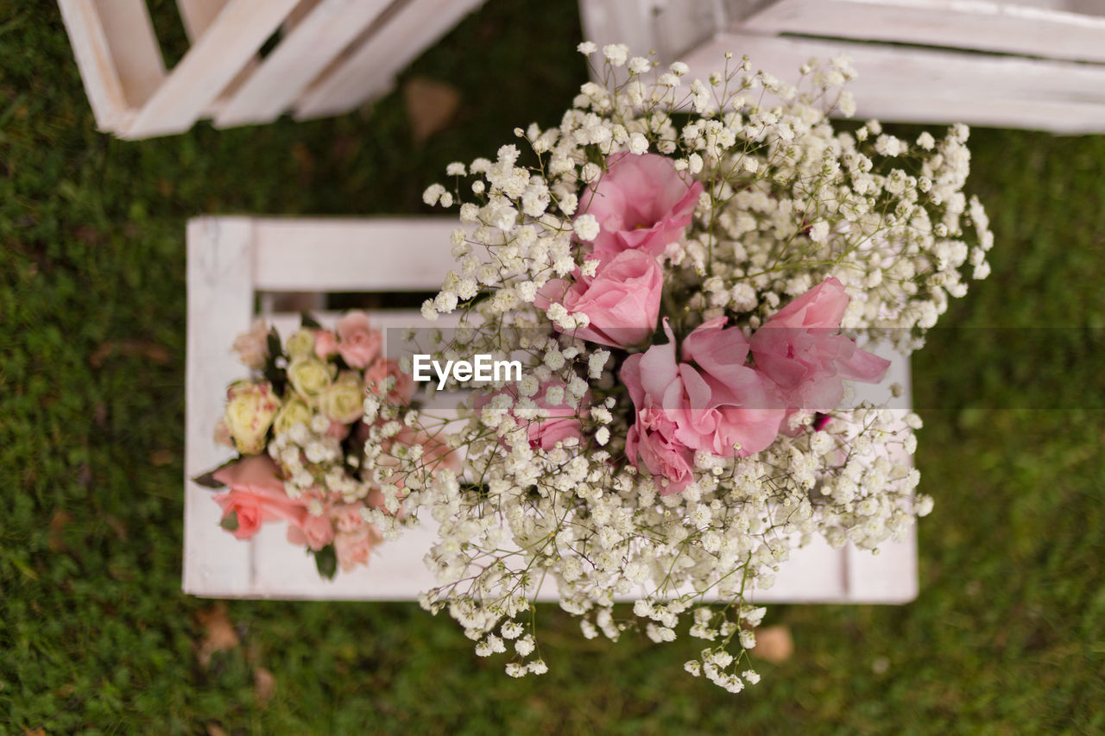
> Between the white wooden crate at <382, 267> and the pink rose at <697, 404>, which is further from where the shot was taken?
the white wooden crate
> Between the wooden plank at <207, 390> and the bouquet of flowers at <677, 353>, which is further from where the shot was taken?
the wooden plank
> Find the true width of the bouquet of flowers at <677, 353>. Give it in cm.
about 36.8 cm
> The pink rose at <697, 404>: how wide? Give it in cm.
about 7.7 cm
> how long is the thing, the wooden plank at <207, 390>
Give it in cm.
about 27.8 cm
> Determine the length of the white wooden crate at <382, 267>. Give it in cm.
about 57.2 cm
